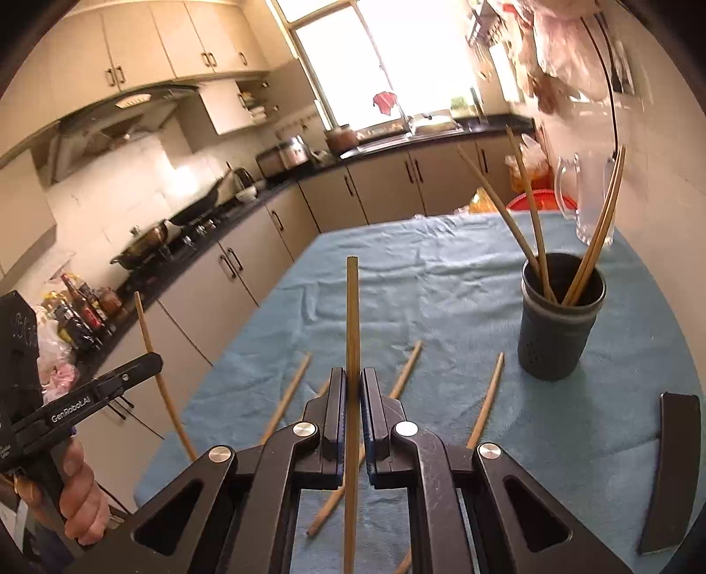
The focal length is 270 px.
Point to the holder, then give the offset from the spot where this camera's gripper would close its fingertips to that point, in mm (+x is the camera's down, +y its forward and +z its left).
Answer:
[557,327], offset (-19, 39, -166)

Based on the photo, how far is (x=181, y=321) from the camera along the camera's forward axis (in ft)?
3.028

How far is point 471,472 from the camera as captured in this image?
60 mm

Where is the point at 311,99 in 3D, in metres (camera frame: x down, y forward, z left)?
(-1.582, 1.626, 0.283)

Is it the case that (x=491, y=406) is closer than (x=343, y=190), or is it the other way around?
(x=491, y=406)

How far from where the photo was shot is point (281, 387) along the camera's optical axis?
331mm

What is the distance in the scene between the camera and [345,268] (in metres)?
0.514

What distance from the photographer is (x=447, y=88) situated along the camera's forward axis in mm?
1325

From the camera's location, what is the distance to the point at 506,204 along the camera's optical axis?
1.227m

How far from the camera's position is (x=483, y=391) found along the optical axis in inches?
9.21

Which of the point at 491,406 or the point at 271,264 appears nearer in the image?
the point at 491,406

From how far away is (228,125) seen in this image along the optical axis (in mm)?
1341

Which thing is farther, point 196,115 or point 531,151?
point 196,115

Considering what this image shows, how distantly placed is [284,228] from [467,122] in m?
1.350

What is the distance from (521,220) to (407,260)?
258 mm

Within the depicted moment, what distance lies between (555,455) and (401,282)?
325 mm

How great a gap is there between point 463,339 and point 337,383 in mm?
232

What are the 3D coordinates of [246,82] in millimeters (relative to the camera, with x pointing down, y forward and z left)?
(-1739, 1471, 792)
